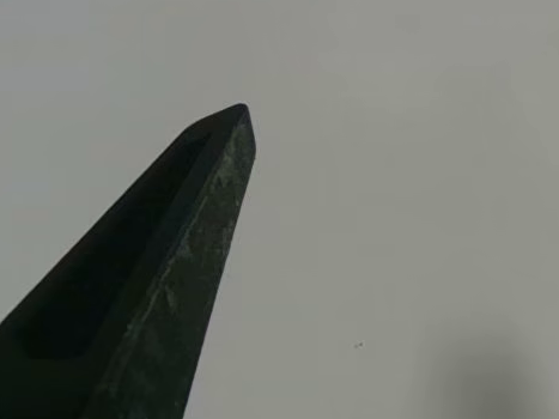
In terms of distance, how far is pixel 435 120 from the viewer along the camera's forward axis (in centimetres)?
31.6

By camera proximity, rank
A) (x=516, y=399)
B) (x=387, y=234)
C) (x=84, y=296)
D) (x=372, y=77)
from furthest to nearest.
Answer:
(x=372, y=77)
(x=387, y=234)
(x=516, y=399)
(x=84, y=296)

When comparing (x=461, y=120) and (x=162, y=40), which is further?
(x=162, y=40)

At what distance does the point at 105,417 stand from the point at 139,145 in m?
0.247

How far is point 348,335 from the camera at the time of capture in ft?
0.824

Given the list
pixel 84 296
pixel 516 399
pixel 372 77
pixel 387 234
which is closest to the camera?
pixel 84 296

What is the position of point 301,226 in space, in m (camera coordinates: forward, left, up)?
(0.286, -0.009, -0.006)

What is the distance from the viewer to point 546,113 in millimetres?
311

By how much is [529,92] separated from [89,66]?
0.651 feet

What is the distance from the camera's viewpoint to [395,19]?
0.372 m

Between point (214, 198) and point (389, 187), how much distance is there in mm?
179

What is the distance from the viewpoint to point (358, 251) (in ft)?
0.897

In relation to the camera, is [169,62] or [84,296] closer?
[84,296]

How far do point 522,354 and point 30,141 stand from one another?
213mm

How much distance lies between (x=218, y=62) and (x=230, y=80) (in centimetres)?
1.6

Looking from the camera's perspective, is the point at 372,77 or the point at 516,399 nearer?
the point at 516,399

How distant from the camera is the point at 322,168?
0.305 m

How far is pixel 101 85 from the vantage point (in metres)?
0.361

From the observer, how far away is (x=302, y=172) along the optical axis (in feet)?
0.999

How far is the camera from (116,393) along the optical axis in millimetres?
91

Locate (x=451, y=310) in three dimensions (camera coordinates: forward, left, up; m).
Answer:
(0.250, -0.056, -0.033)

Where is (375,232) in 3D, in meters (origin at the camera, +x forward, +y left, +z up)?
(0.278, -0.035, -0.008)

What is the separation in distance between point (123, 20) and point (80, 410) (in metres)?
0.337
